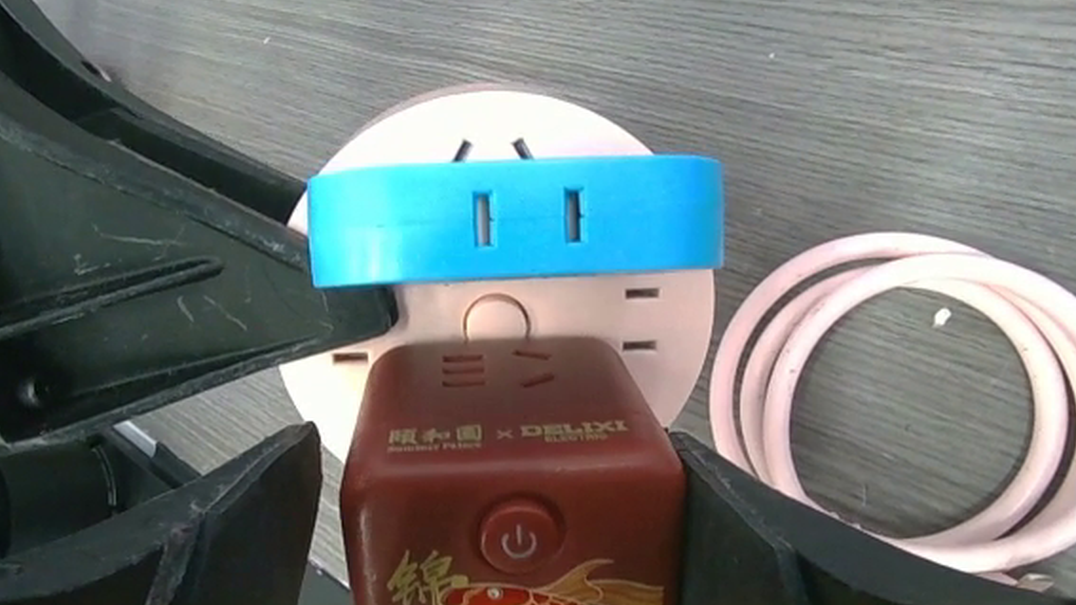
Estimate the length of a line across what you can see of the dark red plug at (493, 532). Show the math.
True size ≈ 5.1 cm
Endpoints: (346, 540), (679, 524)
Size in pixels = √((679 − 346)² + (540 − 524)²) = 333 px
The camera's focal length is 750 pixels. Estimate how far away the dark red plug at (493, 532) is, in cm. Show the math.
Distance = focal length × true size ÷ size in pixels = 750 × 5.1 ÷ 333 = 11.5 cm
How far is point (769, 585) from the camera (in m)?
0.089
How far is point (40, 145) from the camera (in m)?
0.128
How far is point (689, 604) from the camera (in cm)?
12.3
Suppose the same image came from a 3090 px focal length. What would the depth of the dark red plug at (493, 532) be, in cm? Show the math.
Distance = focal length × true size ÷ size in pixels = 3090 × 5.1 ÷ 333 = 47.3 cm
